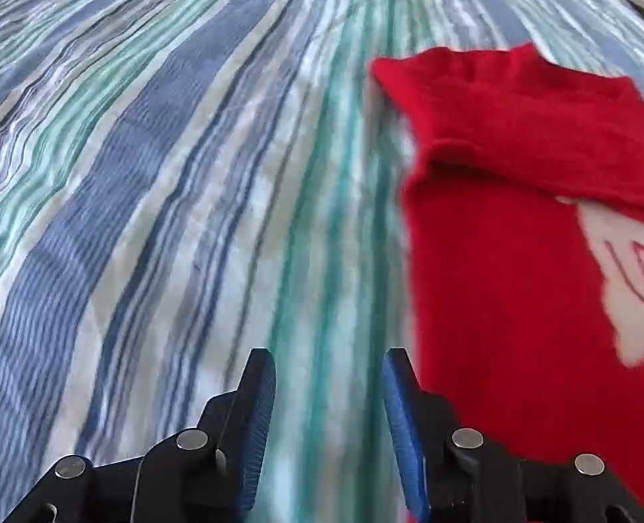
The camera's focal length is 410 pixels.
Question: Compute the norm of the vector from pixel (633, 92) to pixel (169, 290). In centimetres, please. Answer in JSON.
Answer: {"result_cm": 47.6}

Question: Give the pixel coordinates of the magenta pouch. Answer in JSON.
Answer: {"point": null}

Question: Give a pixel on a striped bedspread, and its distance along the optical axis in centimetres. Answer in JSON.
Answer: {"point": [129, 145], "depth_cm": 24.4}

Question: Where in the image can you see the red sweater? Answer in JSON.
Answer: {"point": [563, 246]}

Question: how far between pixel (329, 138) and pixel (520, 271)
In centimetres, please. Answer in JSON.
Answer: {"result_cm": 14.4}

